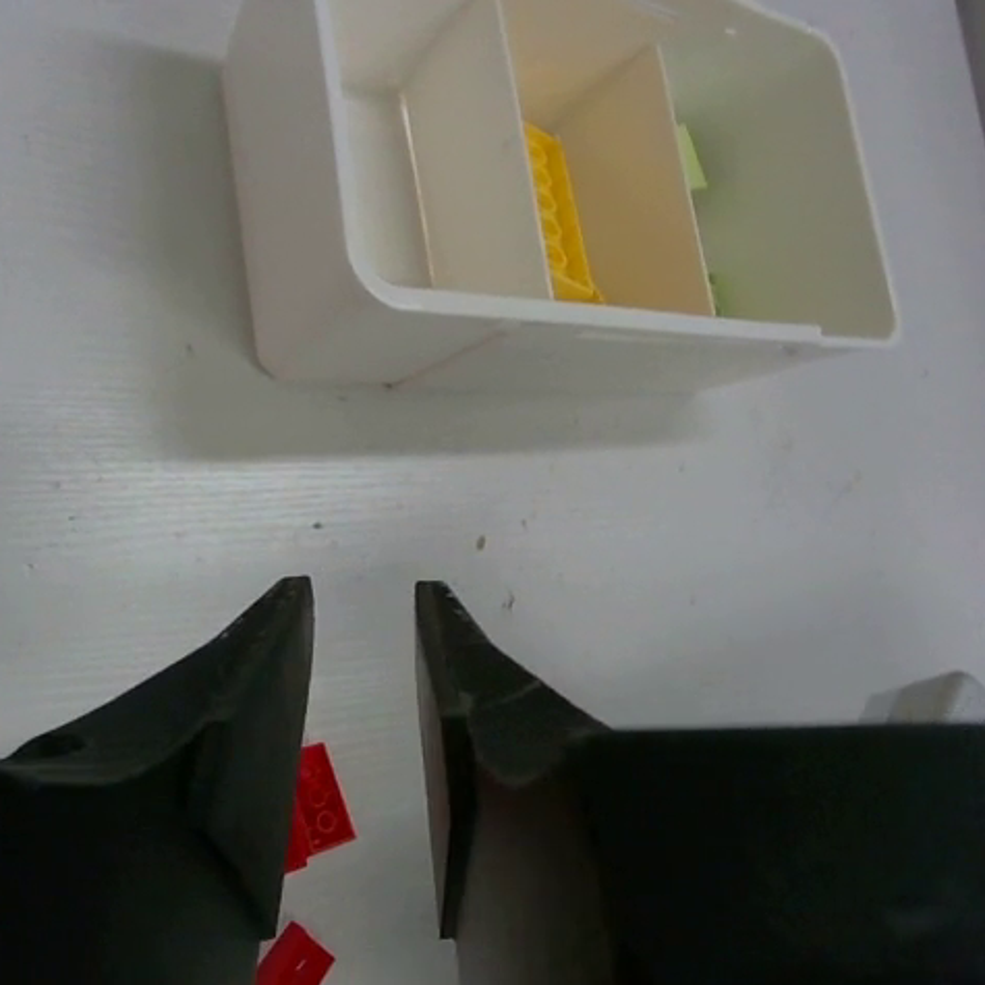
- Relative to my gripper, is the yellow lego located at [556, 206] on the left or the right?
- right
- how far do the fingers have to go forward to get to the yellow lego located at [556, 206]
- 0.229 meters
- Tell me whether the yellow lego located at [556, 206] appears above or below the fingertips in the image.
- above
